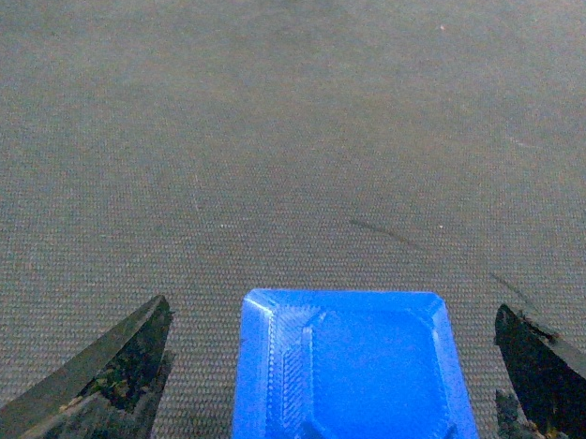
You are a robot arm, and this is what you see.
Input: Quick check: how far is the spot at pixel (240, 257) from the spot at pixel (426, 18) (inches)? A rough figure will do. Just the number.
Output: 13
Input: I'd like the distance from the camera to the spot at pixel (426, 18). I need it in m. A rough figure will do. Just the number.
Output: 0.36
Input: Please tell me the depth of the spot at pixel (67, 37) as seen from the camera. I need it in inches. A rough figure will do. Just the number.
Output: 12
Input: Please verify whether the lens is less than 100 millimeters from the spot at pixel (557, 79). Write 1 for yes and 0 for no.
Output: 0
